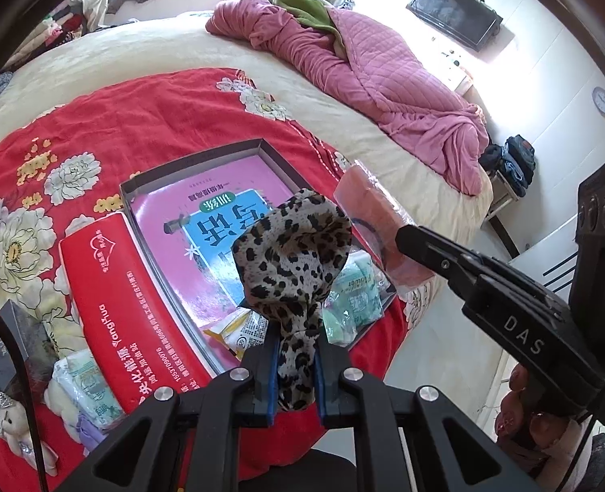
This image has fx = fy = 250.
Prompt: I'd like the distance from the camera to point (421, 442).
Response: 49 millimetres

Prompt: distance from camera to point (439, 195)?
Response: 547 millimetres

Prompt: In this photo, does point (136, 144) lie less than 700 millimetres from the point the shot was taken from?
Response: yes

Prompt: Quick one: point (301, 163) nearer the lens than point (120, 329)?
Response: no

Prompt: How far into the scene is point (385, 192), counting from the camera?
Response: 160 millimetres

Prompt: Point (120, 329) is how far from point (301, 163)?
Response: 350 millimetres

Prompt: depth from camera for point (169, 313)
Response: 154 millimetres

